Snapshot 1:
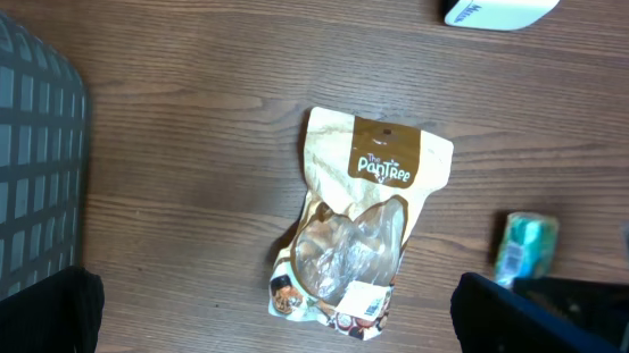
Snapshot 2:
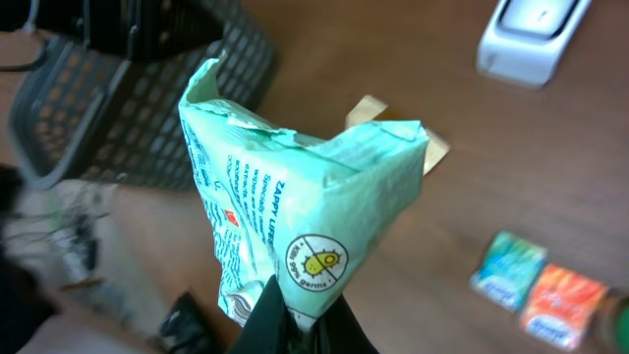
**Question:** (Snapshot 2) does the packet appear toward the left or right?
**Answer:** right

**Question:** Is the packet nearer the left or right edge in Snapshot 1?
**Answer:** right

